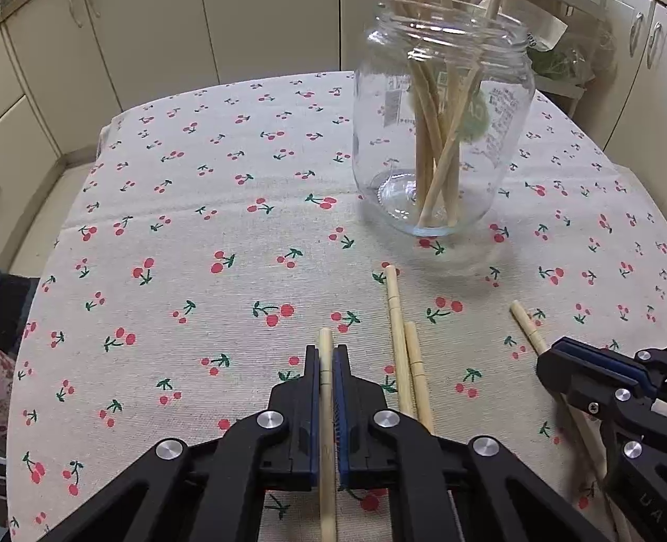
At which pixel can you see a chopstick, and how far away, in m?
(327, 457), 0.108 m

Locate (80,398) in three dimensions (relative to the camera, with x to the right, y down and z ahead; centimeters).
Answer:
(-12.2, 6.2, 11.3)

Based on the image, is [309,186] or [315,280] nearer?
[315,280]

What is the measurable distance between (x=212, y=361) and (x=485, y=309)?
0.430 ft

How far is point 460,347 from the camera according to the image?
137 mm

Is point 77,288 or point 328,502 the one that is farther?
point 77,288

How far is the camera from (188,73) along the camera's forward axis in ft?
2.604

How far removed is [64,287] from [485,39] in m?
0.249

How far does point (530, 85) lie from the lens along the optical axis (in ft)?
0.337

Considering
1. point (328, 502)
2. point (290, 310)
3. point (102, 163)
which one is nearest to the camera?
point (328, 502)

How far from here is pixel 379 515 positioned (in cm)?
9.6

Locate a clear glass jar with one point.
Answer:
[444, 125]

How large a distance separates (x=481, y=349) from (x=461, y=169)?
86mm

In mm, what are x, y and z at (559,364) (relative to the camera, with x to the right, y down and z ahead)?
(100, 41, 113)

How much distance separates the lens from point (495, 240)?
0.573 feet

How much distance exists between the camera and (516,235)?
17.6cm

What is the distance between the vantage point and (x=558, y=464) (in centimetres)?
10.0

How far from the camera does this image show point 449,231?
0.567 feet

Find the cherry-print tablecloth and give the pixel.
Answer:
(197, 225)

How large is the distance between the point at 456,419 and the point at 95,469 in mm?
160
